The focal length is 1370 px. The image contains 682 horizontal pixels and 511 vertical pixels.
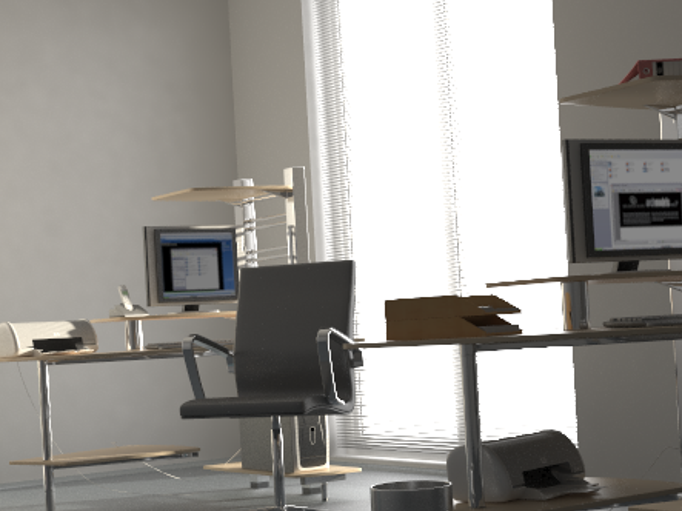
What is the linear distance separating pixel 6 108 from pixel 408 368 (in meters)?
2.69

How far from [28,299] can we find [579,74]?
338 centimetres

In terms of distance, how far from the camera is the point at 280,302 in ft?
17.7

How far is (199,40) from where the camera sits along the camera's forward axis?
27.8 feet

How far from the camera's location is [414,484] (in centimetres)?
354

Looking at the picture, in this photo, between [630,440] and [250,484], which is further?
[250,484]

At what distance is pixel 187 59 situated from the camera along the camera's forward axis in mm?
8417

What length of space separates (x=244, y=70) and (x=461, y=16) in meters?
1.93

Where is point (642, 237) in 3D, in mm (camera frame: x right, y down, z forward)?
(928, -53, 4223)

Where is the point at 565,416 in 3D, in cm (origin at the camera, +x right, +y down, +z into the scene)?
(107, 77, 652)

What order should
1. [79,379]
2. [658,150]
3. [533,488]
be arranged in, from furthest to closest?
1. [79,379]
2. [658,150]
3. [533,488]

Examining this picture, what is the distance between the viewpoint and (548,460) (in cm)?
382

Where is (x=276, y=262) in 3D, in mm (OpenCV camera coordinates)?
(-390, 43, 8218)

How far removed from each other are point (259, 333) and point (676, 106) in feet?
5.94

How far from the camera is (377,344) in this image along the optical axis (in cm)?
371

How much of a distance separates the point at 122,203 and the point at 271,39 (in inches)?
52.4

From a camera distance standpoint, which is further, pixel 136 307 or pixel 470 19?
pixel 470 19

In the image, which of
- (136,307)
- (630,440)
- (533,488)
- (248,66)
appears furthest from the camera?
(248,66)

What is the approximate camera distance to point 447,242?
7.18 metres

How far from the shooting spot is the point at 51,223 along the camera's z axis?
780 cm

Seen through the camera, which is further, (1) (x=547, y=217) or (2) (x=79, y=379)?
(2) (x=79, y=379)

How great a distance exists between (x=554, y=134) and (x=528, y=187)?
0.96 ft

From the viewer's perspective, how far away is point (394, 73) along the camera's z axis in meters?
7.56
